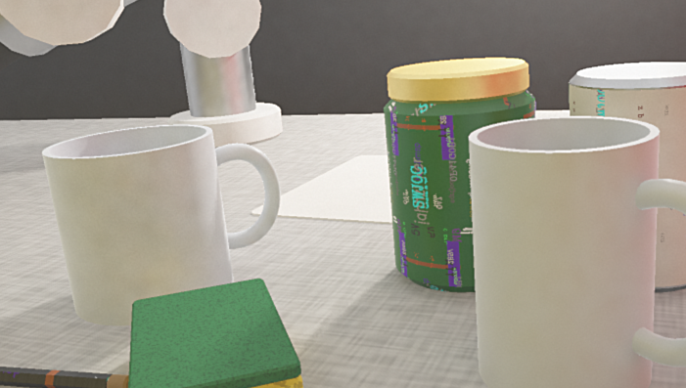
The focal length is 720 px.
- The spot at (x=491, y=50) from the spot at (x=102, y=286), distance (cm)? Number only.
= 78.3
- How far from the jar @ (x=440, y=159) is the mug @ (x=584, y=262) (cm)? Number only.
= 12.5
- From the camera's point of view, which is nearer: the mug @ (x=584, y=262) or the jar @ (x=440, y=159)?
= mug
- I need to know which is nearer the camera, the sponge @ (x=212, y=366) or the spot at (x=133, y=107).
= sponge @ (x=212, y=366)
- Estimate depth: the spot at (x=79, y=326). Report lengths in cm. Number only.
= 38.9
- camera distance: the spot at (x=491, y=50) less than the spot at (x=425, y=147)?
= No.
